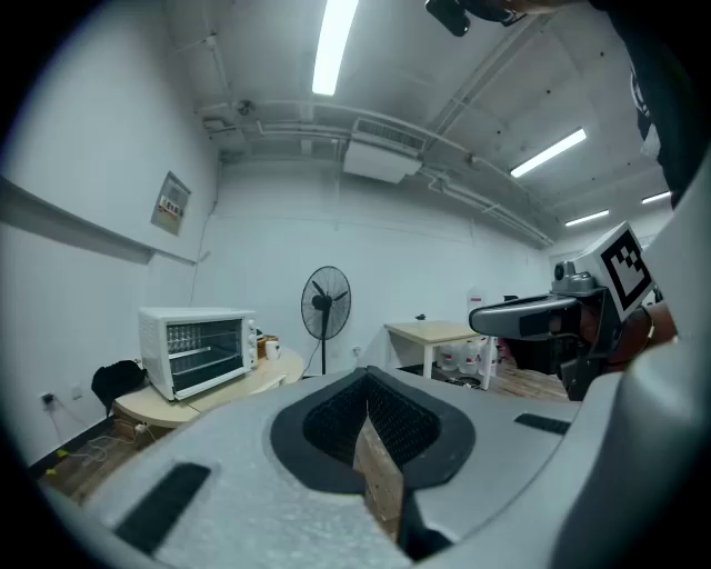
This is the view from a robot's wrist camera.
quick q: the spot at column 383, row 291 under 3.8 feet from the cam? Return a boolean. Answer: False
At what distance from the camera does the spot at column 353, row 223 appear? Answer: 7.4 feet.
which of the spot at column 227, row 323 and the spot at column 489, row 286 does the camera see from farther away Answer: The more distant is the spot at column 489, row 286.
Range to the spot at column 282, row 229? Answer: 6.6 feet, roughly.
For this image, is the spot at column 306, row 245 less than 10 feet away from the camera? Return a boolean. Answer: True
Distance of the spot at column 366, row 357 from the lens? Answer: Close to 7.1 feet.
